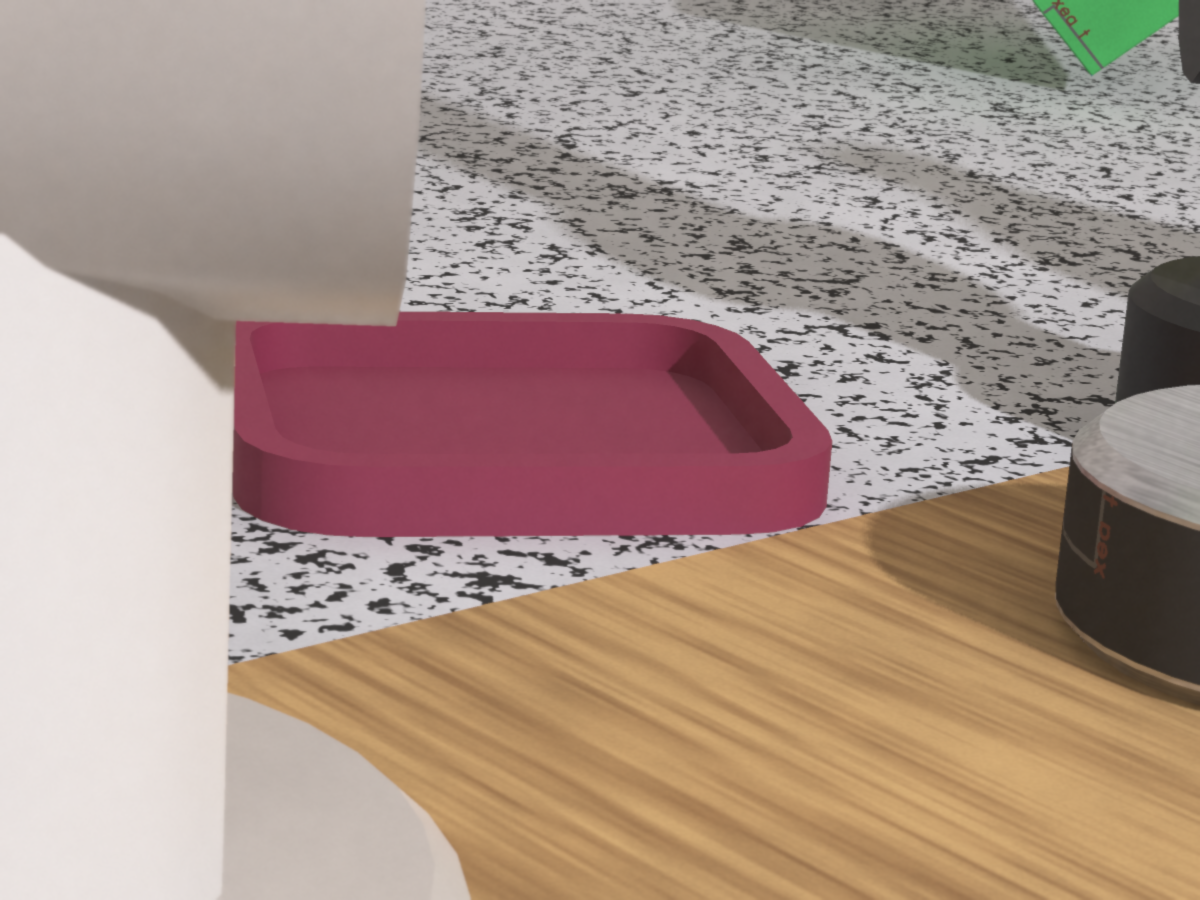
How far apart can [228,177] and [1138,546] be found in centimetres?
24.6

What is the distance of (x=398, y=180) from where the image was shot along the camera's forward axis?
240mm

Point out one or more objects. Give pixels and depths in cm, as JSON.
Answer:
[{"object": "tray", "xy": [520, 410], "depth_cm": 57.6}]

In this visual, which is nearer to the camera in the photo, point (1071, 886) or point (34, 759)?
point (34, 759)

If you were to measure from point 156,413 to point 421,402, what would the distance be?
31.6 cm

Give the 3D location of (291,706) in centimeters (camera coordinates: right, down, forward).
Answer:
(-4.7, 3.9, 43.0)

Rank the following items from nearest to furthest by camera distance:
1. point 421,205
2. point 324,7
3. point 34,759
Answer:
point 324,7 < point 34,759 < point 421,205

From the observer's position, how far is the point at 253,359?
1.846ft

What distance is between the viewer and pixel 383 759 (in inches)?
16.27

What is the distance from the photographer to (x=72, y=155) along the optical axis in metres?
0.236

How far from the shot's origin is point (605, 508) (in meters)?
0.513

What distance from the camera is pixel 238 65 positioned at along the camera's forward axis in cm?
23.0

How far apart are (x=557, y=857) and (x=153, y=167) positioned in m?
0.171

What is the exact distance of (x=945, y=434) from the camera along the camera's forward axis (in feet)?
1.932

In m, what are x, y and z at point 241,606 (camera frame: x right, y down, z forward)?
(-0.059, 0.026, 0.469)

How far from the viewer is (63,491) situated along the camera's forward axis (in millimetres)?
256

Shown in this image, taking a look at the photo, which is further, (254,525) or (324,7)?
(254,525)
